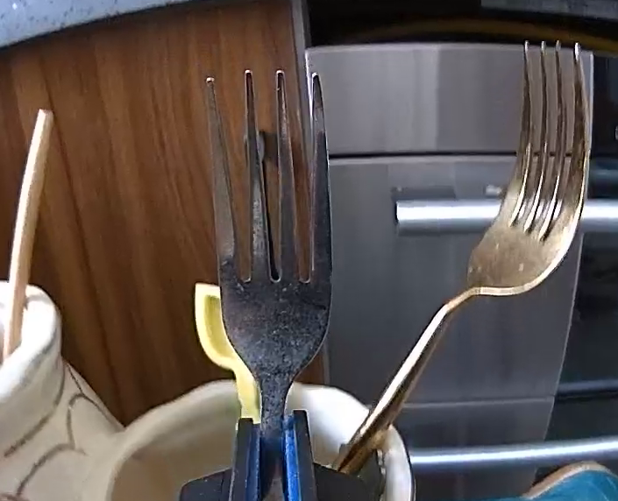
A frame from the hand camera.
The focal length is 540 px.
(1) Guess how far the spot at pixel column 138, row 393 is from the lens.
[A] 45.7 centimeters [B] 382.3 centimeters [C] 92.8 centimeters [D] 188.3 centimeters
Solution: A
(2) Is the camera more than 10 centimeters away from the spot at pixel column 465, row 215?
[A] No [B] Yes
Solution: B
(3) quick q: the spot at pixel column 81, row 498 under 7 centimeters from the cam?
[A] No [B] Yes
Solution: A
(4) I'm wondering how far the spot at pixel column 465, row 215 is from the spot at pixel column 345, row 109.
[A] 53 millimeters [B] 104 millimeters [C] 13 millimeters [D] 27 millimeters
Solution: B
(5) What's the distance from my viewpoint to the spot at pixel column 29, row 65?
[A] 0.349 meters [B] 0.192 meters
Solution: A
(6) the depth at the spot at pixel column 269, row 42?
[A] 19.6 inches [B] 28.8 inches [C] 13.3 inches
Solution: C
